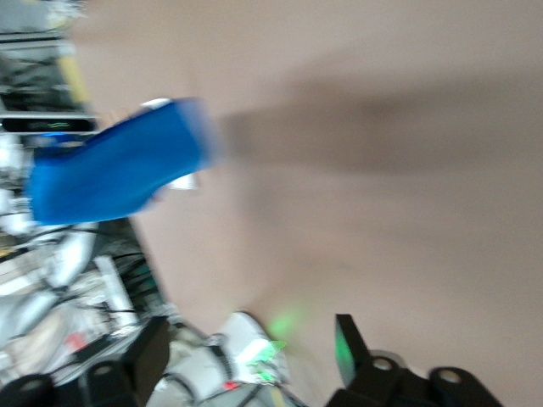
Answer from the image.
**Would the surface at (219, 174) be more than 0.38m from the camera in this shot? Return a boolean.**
true

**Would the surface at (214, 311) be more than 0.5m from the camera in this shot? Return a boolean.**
true

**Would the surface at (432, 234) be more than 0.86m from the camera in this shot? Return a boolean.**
false

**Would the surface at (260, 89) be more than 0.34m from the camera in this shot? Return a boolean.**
true

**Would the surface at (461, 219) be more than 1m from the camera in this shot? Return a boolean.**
false

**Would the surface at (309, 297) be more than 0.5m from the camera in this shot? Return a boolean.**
true

